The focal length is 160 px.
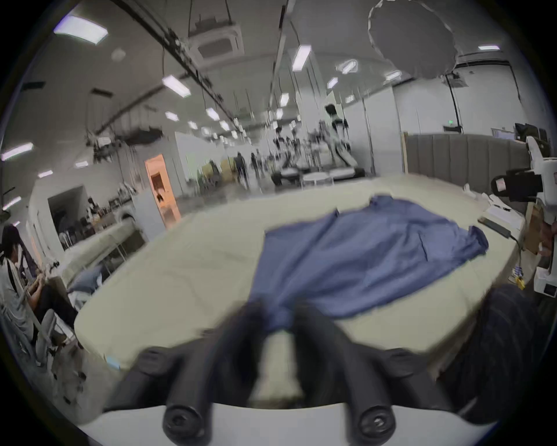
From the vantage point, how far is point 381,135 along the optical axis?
8.395ft

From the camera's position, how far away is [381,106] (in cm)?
218.9

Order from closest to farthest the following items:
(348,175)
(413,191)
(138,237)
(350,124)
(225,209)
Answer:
1. (413,191)
2. (225,209)
3. (138,237)
4. (348,175)
5. (350,124)

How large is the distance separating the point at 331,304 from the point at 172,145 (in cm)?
804.6

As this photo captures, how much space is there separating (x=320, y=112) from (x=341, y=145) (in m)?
3.995

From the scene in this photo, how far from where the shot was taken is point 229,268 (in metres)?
0.420

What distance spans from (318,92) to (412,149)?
5.891m

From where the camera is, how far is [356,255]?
1.068 feet

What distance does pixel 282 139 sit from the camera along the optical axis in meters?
3.638

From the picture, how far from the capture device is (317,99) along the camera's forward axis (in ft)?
16.415

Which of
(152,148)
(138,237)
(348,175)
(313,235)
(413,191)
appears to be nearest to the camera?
(313,235)

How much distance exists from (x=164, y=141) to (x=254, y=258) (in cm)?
804.2

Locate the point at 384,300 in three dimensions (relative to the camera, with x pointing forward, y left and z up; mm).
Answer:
(222, -178, -129)

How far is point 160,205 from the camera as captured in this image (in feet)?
21.407

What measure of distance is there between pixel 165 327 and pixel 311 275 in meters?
0.326

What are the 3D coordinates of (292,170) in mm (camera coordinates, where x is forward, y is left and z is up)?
(4036, -345, 1366)

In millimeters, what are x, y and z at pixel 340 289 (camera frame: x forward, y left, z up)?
(271, -112, -118)

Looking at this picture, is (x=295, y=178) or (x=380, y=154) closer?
(x=380, y=154)

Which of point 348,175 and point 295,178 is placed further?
point 295,178

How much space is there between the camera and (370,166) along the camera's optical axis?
330.1 centimetres

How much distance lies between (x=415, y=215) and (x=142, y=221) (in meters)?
2.909

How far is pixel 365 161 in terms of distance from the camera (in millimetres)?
3468

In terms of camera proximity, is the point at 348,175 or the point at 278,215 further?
the point at 348,175
